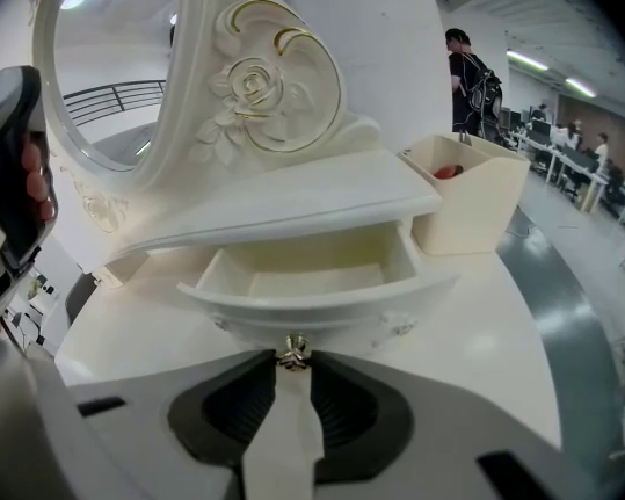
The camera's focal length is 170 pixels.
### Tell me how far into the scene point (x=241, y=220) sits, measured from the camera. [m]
0.124 m

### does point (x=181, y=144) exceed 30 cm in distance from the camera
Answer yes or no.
no

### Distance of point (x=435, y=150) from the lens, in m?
0.198 m

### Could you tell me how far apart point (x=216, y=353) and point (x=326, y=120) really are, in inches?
10.8 in

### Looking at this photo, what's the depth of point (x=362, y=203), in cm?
10.2 cm

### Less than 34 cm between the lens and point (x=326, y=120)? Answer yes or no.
yes

